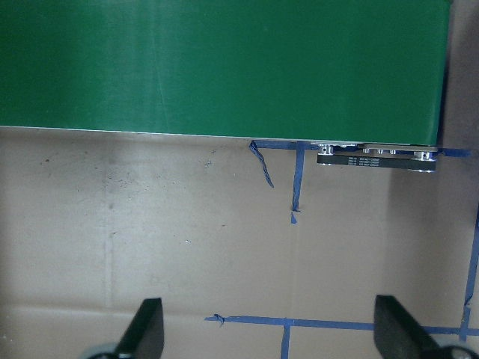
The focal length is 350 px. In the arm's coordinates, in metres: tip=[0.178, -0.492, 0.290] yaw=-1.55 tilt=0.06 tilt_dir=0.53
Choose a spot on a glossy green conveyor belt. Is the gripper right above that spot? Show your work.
Glossy green conveyor belt: at (331, 70)
Going straight down, the gripper lands at: (257, 210)
Error right in the image ≈ 0.079 m
Error up in the image ≈ 0.157 m
Image right, in the arm's axes = (cos(yaw), sin(yaw)) = (cos(-1.55), sin(-1.55)) = (0.021, -1.000)
Image up, in the arm's axes = (-sin(yaw), cos(yaw)) = (1.000, 0.021)
Move = error right × image right + error up × image up = 0.079 × (0.021, -1.000) + 0.157 × (1.000, 0.021) = (0.159, -0.076) m
Target = tip + move = (0.178, -0.492) + (0.159, -0.076) = (0.337, -0.568) m
Distance to move = √(0.159² + (-0.076)²) = 0.176 m
Lined up (within 0.02 m)? 0.176 ≥ 0.02, so no
